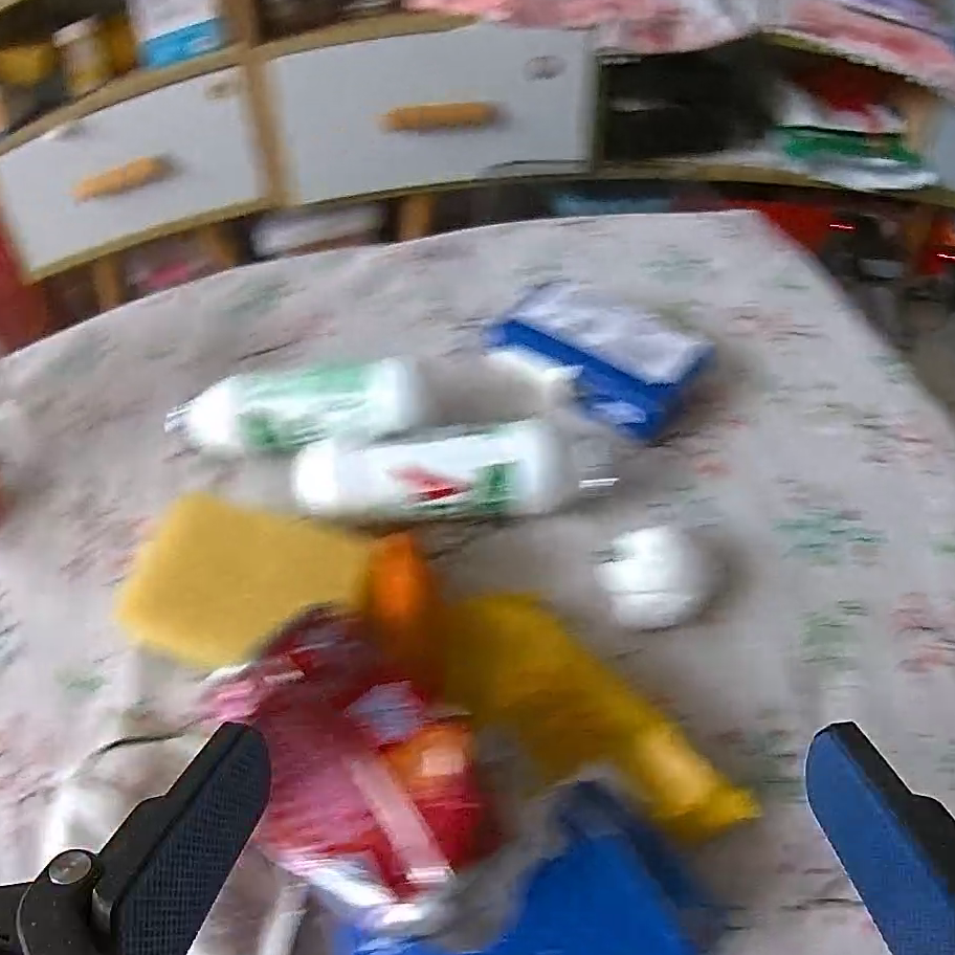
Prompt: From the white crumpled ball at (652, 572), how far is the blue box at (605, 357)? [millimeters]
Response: The distance is about 107 millimeters.

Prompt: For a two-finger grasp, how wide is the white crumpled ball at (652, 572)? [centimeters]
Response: About 4.2 centimeters, judging by the image.

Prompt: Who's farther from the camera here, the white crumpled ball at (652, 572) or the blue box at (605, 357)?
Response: The more distant is the blue box.

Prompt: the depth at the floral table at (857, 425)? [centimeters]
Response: Approximately 29.1 centimeters.

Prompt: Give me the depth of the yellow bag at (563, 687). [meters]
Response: It's about 0.194 meters away.

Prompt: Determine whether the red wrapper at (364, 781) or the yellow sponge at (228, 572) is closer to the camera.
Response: Pretty sure it's the red wrapper.

